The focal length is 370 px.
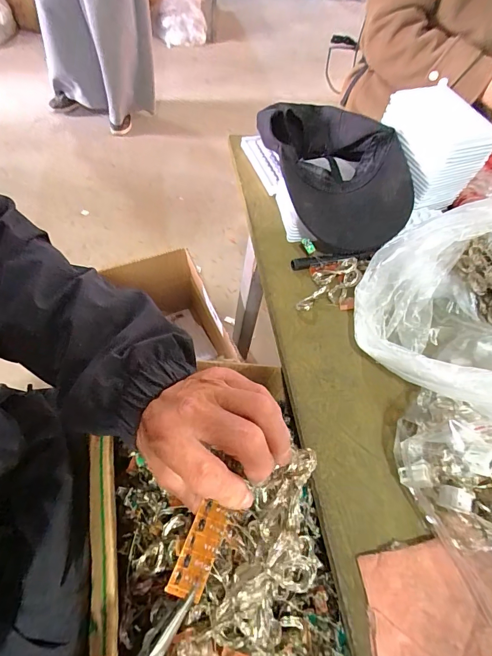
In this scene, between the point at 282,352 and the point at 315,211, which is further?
the point at 315,211

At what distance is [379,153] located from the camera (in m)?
0.51

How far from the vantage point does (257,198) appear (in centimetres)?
55.3

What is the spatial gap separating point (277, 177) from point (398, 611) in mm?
535

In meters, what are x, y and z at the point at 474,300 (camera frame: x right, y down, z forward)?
(0.300, -0.036, 0.482)

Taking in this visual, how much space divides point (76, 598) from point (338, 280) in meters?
0.41

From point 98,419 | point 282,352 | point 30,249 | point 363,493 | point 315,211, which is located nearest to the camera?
point 98,419

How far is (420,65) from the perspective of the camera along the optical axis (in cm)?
73.6

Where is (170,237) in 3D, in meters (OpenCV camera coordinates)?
(-0.316, -0.378, 1.532)

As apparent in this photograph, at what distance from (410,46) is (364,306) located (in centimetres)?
64.4

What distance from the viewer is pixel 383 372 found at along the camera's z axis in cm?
42.3

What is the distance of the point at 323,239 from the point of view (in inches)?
19.03

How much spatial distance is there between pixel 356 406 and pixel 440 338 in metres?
0.14

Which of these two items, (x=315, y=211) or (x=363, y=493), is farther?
(x=315, y=211)

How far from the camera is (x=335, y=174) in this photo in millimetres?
511

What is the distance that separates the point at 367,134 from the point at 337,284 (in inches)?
9.47

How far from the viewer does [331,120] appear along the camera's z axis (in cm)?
56.5

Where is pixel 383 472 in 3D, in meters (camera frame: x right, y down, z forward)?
(0.136, 0.143, 0.362)

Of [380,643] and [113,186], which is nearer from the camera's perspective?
[380,643]

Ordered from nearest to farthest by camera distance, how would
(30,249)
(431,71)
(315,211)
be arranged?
(30,249), (315,211), (431,71)

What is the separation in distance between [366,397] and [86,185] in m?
1.59

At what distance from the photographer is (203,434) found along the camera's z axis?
0.23 meters

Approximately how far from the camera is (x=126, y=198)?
1523mm
